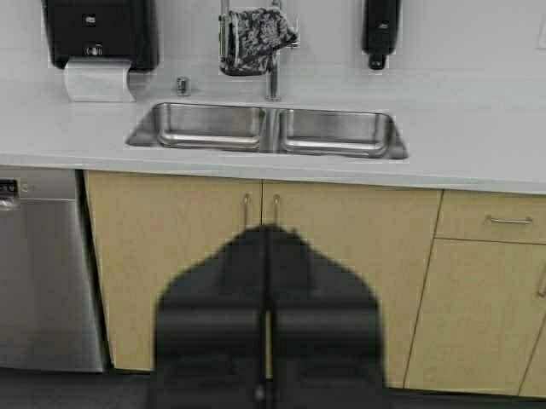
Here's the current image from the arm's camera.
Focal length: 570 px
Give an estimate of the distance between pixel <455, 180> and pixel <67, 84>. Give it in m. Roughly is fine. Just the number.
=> 1.1
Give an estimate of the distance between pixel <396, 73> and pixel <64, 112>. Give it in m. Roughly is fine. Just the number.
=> 1.0
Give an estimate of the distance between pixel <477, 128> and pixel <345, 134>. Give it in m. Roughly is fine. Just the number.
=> 0.4
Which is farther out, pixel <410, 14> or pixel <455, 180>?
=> pixel <410, 14>
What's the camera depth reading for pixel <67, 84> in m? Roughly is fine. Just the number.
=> 1.6
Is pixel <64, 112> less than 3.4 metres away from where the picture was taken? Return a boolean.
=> true
